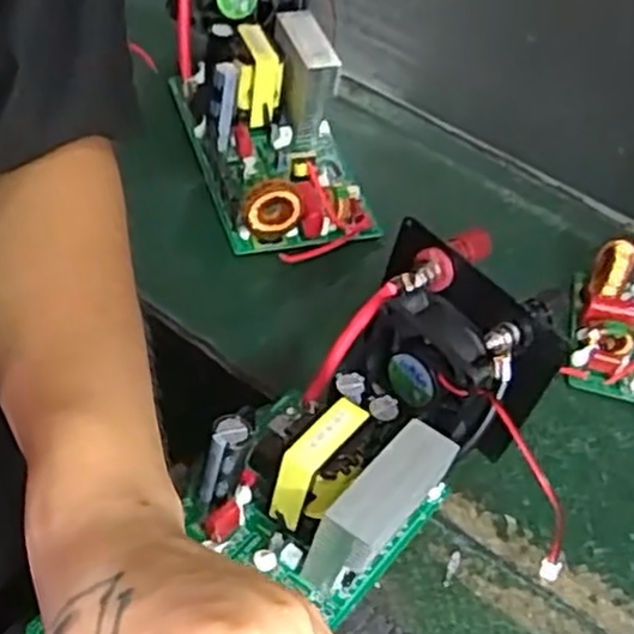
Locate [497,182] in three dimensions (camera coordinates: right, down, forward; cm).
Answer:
(11.6, -8.3, 59.5)

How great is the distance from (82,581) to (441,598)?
0.187 metres

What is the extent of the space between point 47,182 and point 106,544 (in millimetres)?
170

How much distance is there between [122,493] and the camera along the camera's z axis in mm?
257

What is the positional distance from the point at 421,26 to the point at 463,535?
1269 millimetres

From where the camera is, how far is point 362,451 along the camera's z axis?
0.339m

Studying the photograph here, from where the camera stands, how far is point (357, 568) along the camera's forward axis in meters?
0.314

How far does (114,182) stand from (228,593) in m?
0.226

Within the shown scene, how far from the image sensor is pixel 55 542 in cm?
24.0

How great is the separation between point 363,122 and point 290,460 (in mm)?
364

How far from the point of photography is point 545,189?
0.597 metres

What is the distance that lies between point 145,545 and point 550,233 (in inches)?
15.90

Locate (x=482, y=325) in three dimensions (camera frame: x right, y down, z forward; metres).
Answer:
(0.072, 0.007, 0.383)

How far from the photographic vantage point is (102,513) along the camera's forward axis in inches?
9.74

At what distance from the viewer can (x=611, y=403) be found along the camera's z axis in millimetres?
457

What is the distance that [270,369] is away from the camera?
1.431ft

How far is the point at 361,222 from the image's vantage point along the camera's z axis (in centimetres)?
51.4

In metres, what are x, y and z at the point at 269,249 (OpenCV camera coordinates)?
(-0.032, -0.037, 0.502)
